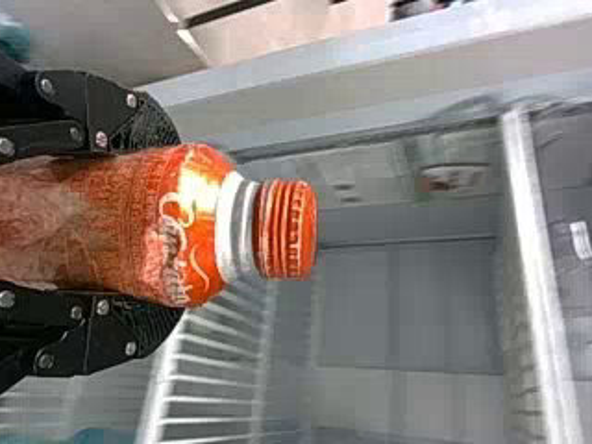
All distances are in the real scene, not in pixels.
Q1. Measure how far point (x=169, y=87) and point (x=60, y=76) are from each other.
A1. Roughly 0.291m in a straight line.

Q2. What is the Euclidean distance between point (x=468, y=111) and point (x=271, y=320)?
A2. It comes to 0.323m.

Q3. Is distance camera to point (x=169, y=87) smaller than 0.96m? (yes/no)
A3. Yes.

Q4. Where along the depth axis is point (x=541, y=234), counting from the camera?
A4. About 0.260m from the camera.

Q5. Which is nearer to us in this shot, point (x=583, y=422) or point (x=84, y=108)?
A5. Should be point (x=84, y=108).

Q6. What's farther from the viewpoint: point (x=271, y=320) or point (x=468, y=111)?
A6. Point (x=271, y=320) is deeper.

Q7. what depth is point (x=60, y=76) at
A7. Somewhere near 0.123m.

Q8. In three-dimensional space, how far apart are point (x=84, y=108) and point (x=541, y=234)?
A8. It's about 0.269m.

